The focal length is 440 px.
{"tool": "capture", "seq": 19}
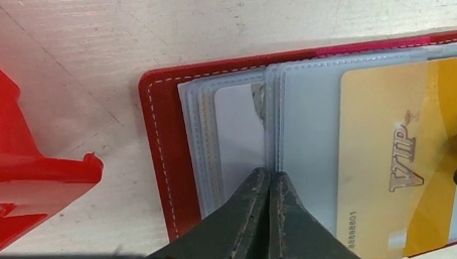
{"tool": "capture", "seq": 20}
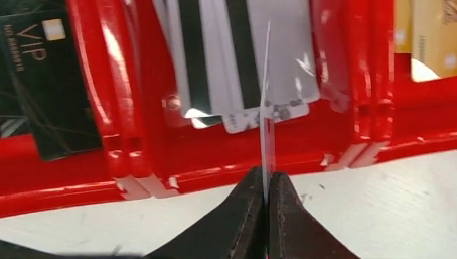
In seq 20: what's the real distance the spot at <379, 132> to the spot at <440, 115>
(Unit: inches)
3.6
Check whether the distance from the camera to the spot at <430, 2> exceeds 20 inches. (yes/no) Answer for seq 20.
No
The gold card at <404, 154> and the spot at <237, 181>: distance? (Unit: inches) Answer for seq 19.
2.6
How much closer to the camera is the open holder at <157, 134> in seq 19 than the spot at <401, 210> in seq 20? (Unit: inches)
7.1
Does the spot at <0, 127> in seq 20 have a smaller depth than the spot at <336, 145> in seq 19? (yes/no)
No
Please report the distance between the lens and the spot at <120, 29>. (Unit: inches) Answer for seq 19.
5.2
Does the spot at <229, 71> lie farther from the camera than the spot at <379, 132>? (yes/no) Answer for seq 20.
Yes
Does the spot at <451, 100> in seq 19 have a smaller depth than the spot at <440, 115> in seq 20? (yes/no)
Yes
